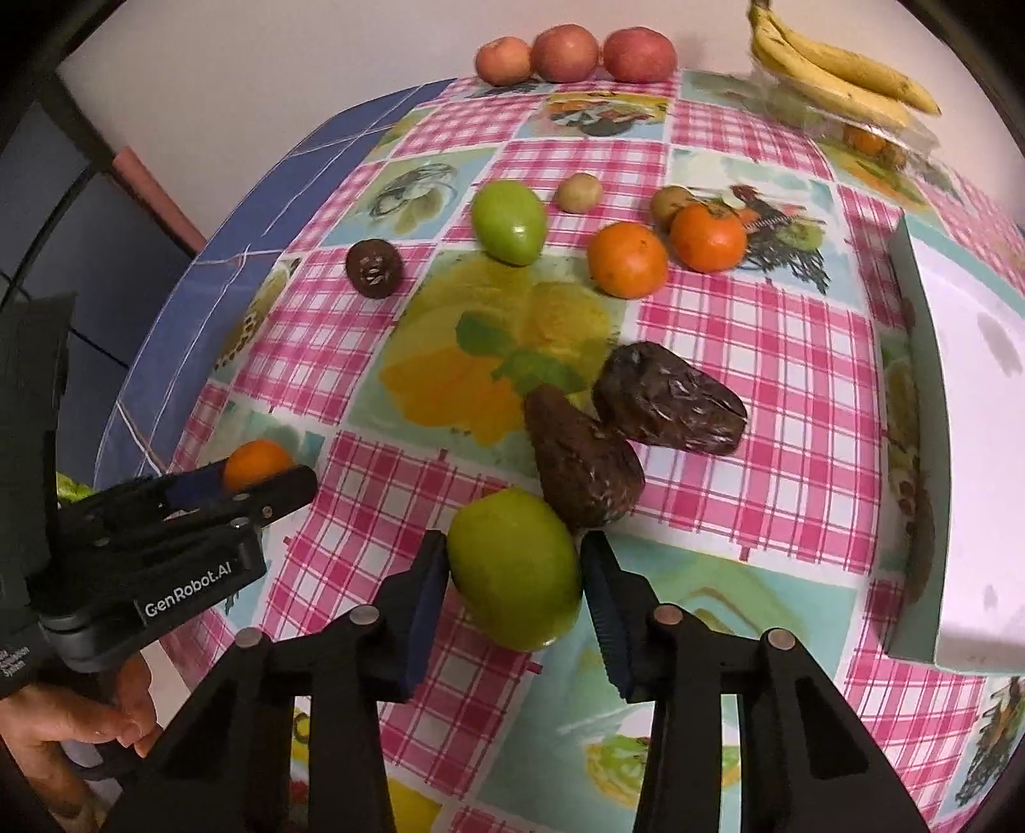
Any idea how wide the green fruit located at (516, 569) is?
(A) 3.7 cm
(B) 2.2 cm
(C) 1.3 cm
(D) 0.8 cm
(A) 3.7 cm
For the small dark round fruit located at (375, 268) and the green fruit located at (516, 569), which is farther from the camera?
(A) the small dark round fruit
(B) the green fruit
(A) the small dark round fruit
